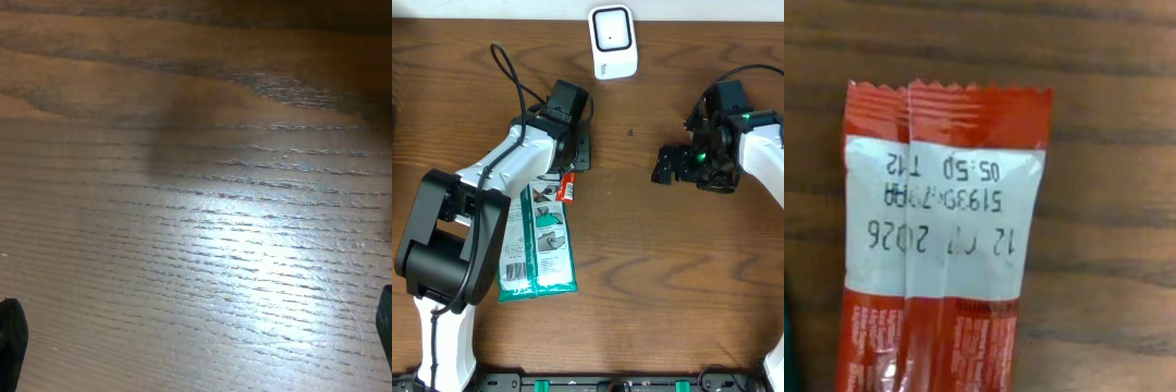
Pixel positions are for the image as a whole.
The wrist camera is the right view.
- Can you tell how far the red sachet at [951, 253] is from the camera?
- approximately 8.7 centimetres
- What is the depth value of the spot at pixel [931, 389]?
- approximately 8.9 centimetres
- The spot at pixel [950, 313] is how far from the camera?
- approximately 8.8 centimetres
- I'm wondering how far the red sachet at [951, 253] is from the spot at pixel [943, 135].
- approximately 1.9 centimetres
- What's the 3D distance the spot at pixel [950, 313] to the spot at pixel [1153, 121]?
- approximately 5.1 centimetres
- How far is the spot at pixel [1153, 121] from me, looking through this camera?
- approximately 10.2 centimetres
